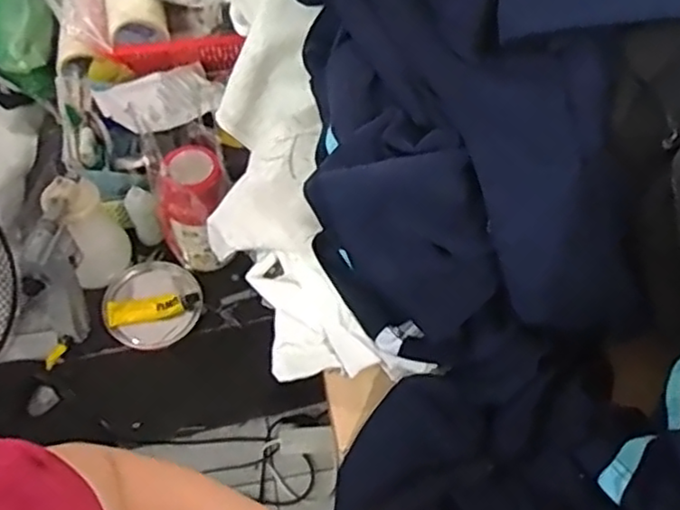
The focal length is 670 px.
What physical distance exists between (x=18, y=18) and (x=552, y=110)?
1.17 meters

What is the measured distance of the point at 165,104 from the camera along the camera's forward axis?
1.06 metres

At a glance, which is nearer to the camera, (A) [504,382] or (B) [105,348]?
(A) [504,382]

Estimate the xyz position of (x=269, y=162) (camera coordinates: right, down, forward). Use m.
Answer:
(-0.070, -0.092, 0.673)

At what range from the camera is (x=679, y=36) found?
1.542 feet

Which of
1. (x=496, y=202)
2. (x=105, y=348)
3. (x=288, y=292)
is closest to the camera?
(x=496, y=202)

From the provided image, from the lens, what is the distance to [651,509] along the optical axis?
464 mm

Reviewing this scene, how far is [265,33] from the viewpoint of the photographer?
757 millimetres

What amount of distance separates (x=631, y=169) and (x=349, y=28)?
27.9cm

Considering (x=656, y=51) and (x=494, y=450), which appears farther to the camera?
(x=494, y=450)

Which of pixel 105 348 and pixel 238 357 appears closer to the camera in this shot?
pixel 105 348

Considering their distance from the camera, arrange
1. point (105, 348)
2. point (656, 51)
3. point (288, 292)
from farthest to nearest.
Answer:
point (105, 348) → point (288, 292) → point (656, 51)

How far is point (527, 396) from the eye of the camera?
56.5 centimetres

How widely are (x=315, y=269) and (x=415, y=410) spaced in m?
0.16

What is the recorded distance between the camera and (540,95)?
509 mm

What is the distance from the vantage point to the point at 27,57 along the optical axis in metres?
1.31

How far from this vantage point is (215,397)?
139.0cm

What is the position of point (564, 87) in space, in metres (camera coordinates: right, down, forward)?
(0.174, -0.130, 0.513)

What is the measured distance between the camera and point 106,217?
991 millimetres

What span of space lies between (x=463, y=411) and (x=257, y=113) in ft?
1.47

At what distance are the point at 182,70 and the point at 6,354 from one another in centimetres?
75.5

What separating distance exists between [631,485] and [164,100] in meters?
0.86

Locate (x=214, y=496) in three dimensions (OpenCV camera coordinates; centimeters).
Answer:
(-7.2, 14.0, 39.4)
